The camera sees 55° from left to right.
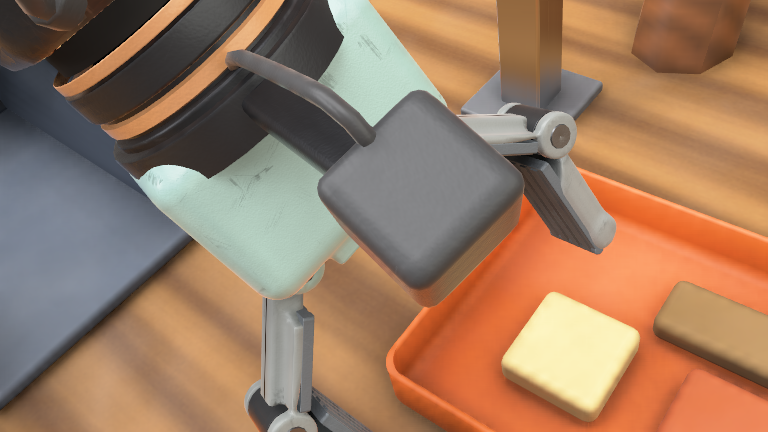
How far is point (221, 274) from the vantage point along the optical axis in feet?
1.165

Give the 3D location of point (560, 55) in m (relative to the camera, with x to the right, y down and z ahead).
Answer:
(0.091, -0.082, 0.378)

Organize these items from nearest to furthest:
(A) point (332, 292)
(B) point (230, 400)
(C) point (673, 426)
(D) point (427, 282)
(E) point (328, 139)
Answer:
1. (D) point (427, 282)
2. (E) point (328, 139)
3. (C) point (673, 426)
4. (B) point (230, 400)
5. (A) point (332, 292)

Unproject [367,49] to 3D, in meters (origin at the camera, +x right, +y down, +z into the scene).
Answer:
(-0.004, -0.040, 0.178)

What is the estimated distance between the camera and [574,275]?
0.318 m

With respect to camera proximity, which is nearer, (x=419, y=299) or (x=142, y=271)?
(x=419, y=299)

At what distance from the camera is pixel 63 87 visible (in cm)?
16.4

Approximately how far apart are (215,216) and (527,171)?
0.363 feet

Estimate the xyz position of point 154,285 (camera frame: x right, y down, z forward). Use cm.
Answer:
(-11.2, 3.4, 35.8)

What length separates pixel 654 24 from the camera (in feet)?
1.304

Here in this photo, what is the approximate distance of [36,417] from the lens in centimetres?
31.8

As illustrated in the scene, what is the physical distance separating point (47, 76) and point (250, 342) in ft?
0.535

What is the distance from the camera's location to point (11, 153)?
17.05 inches

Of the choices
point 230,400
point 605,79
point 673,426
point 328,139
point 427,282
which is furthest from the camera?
point 605,79

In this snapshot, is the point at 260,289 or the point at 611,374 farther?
the point at 611,374

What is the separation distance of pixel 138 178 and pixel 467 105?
9.84 inches

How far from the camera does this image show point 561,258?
0.325m

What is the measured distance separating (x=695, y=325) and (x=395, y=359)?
0.376 feet

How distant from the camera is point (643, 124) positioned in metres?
0.376

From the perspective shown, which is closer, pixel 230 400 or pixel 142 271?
pixel 230 400

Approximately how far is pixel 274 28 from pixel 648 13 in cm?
29.9

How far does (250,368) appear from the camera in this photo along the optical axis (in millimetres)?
317

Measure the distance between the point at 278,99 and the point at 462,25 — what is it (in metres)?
0.329
